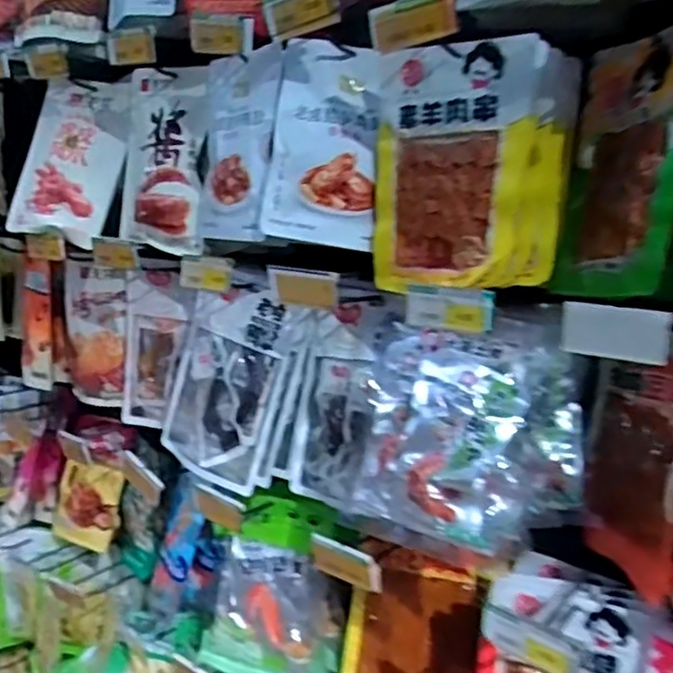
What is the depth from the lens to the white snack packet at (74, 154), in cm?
101.7
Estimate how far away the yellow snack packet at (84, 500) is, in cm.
122.3
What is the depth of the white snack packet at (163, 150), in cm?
93.7
